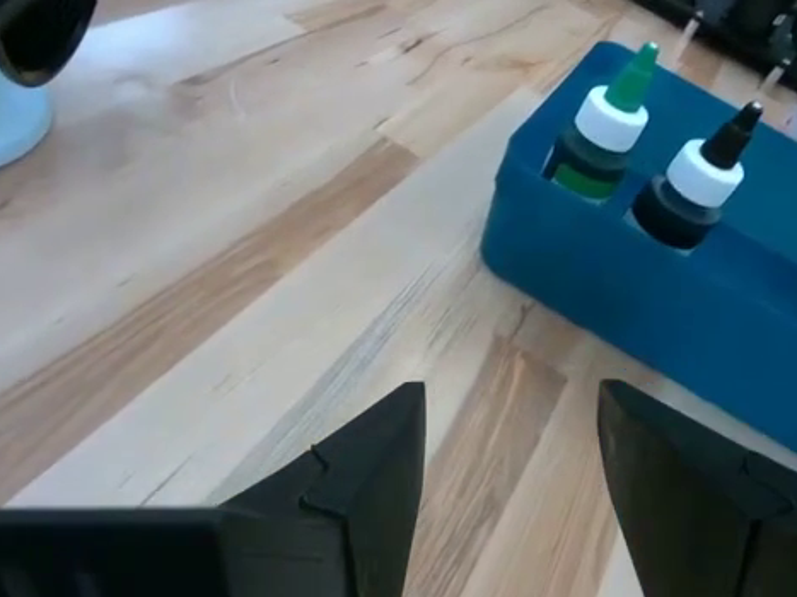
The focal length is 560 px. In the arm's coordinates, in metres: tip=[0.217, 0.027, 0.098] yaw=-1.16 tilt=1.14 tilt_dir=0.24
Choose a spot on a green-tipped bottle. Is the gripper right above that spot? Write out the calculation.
Green-tipped bottle: pixel (589, 156)
Going straight down, the gripper lands at: (388, 578)
Gap right in the image ≈ 0.048 m
Gap up in the image ≈ 0.145 m
Image right, in the arm's axes = (cos(yaw), sin(yaw)) = (cos(-1.16), sin(-1.16)) = (0.399, -0.917)
Image up, in the arm's axes = (-sin(yaw), cos(yaw)) = (0.917, 0.399)
Move = gap right · image right + gap up · image up = 0.048 · (0.399, -0.917) + 0.145 · (0.917, 0.399) = (0.152, 0.014) m
New position = tip + move = (0.217, 0.027) + (0.152, 0.014) = (0.369, 0.041) m
Distance to move = √(0.152² + 0.014²) = 0.153 m
Lined up (within 0.02 m)? 0.153 ≥ 0.02, so no
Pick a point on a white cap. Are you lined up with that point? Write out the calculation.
White cap: pixel (611, 127)
Going straight down, the gripper lands at: (388, 578)
Gap right in the image ≈ 0.051 m
Gap up in the image ≈ 0.147 m
Image right, in the arm's axes = (cos(yaw), sin(yaw)) = (cos(-1.16), sin(-1.16)) = (0.399, -0.917)
Image up, in the arm's axes = (-sin(yaw), cos(yaw)) = (0.917, 0.399)
Move = gap right · image right + gap up · image up = 0.051 · (0.399, -0.917) + 0.147 · (0.917, 0.399) = (0.155, 0.012) m
New position = tip + move = (0.217, 0.027) + (0.155, 0.012) = (0.372, 0.039) m
Distance to move = √(0.155² + 0.012²) = 0.155 m
Lined up (within 0.02 m)? 0.155 ≥ 0.02, so no
